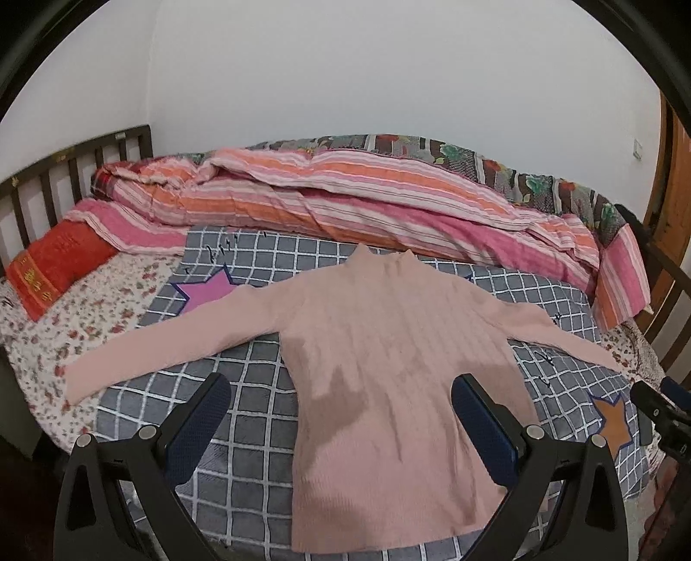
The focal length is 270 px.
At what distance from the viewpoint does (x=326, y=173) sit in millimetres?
520

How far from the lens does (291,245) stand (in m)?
0.529

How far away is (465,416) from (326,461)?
19.2 centimetres

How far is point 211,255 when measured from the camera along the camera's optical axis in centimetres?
51.1

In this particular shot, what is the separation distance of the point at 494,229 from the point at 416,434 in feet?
1.601

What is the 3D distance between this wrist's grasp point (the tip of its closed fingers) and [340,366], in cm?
21.1

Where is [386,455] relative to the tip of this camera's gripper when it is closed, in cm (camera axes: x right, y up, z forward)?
(4.7, -12.9, 11.4)

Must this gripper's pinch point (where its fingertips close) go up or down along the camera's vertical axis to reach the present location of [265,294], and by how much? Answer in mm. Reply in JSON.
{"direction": "up", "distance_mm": 43}

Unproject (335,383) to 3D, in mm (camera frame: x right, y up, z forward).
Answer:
(-7, -101, 311)

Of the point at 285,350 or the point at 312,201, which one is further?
the point at 312,201

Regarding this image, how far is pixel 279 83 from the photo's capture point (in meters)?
0.638

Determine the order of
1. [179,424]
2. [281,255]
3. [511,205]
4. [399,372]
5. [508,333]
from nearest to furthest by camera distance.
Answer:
1. [179,424]
2. [399,372]
3. [508,333]
4. [281,255]
5. [511,205]

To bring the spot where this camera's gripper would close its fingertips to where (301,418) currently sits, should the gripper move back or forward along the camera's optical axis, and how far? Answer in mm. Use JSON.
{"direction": "forward", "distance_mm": 130}

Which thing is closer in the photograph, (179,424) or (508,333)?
(179,424)

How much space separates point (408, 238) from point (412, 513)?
50.7cm

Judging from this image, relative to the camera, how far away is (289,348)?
353mm

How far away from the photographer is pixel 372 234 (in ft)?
1.840

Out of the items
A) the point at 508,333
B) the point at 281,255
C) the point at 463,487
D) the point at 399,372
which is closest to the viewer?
the point at 463,487

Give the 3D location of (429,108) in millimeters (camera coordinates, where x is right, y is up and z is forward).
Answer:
(259, 562, 600)

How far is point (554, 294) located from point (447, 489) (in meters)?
0.520

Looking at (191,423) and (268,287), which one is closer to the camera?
(191,423)

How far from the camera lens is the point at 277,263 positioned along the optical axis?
20.30 inches

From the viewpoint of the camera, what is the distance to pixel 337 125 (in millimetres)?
694

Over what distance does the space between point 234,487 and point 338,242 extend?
1.577ft

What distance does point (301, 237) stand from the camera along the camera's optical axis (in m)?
0.543

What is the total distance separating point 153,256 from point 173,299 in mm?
221

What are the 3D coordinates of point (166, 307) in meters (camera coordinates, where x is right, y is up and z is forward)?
(-0.302, -0.012, 0.388)
